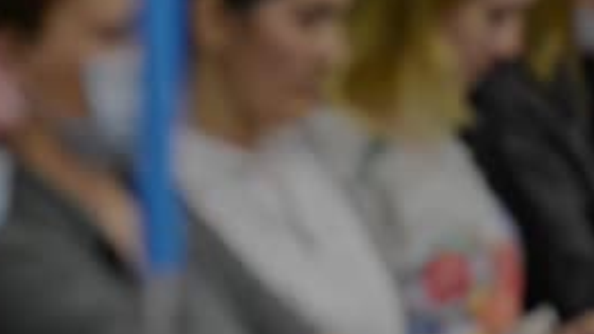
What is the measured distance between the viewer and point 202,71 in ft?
15.4

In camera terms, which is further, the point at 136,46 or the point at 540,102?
the point at 540,102

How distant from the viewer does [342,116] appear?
505 centimetres

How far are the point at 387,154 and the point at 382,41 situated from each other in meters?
0.14

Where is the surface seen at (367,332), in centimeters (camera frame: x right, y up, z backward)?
(7, -16, -489)

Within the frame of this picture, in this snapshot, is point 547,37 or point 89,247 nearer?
point 89,247

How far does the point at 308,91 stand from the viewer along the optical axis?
473 cm

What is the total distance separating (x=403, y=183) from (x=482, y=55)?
15cm

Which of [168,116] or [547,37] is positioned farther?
[547,37]

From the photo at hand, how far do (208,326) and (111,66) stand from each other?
40 centimetres

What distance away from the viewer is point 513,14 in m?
5.14

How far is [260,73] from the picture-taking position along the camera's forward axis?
4.67 m

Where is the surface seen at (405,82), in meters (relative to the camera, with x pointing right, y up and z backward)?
(0.11, 0.08, -5.07)

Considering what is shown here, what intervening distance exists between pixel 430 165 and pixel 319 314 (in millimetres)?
411

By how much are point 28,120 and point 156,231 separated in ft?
0.51

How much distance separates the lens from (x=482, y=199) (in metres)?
5.25

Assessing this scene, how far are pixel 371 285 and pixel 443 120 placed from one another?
263 mm

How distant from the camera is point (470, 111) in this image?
5.37 metres

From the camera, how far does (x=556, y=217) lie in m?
5.45

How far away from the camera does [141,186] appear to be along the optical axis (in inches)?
165

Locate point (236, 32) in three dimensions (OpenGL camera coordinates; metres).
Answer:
(-0.05, 0.12, -4.65)
